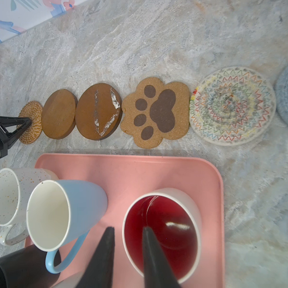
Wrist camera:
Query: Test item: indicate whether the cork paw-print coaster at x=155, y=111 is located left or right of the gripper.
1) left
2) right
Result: 2)
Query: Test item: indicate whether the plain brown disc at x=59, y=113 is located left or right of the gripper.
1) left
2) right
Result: 1)
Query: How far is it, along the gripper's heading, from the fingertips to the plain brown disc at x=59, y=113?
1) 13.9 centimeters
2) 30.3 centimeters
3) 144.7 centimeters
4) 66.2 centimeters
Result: 2)
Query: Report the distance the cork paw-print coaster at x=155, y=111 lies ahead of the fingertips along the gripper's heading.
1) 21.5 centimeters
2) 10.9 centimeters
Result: 1)
